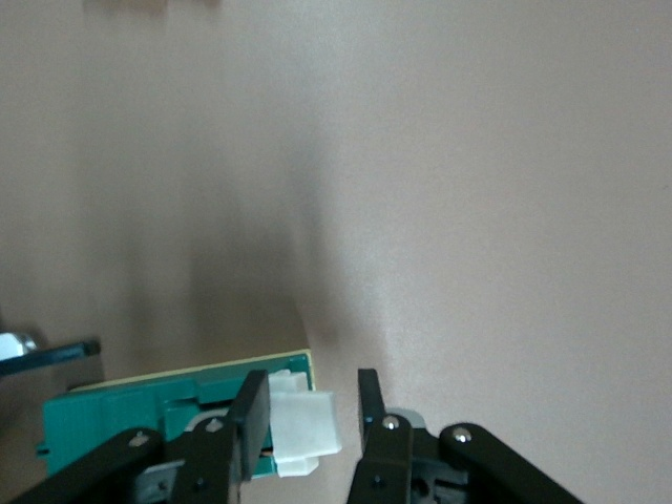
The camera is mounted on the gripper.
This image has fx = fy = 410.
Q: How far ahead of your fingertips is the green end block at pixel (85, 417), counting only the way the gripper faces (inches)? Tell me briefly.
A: Roughly 0.5 in ahead of the tips.
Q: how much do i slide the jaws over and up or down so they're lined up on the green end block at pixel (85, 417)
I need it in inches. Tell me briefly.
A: I'd say 3.9 in left and 0.5 in down.
